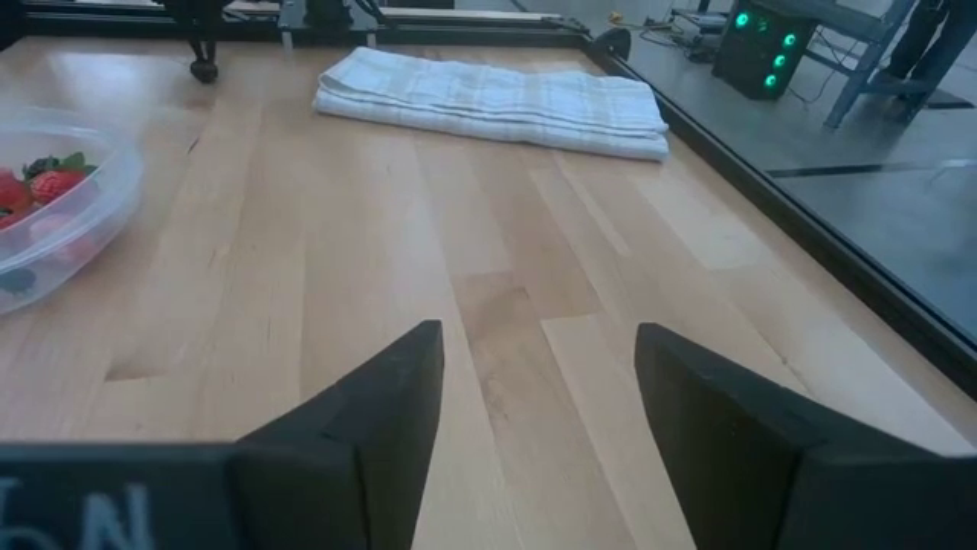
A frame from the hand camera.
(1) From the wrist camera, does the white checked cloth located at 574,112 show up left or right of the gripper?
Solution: right
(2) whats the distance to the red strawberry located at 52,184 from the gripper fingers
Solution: about 33.9 cm
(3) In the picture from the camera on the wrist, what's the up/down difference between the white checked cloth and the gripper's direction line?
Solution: up by 3.1 cm
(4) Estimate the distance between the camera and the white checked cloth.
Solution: about 50.4 cm
